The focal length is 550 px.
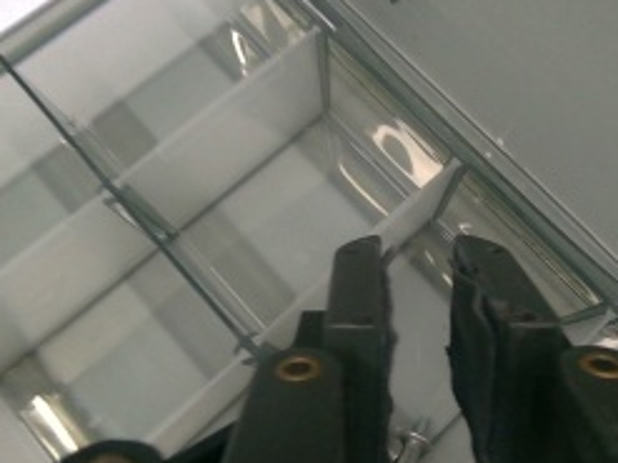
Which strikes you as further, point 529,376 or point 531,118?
point 531,118

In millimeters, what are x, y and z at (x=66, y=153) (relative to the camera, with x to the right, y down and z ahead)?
(-73, -24, 176)

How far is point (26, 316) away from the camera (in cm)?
14.4

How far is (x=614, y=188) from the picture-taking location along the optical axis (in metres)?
0.155

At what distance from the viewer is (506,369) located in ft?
0.238

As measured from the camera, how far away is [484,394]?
7.8cm

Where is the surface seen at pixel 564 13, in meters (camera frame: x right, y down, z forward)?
(0.084, -0.072, 0.173)

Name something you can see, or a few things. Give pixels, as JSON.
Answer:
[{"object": "divider", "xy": [416, 213]}]

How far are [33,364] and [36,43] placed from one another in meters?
0.085

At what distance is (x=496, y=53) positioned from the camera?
16.8 cm

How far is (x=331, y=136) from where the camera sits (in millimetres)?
173

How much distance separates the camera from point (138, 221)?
0.143 m

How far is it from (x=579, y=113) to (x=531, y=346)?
11.9 centimetres

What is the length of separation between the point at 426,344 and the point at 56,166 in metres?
0.124

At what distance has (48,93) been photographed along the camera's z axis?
160mm

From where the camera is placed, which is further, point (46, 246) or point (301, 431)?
point (46, 246)

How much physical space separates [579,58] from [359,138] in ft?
0.249
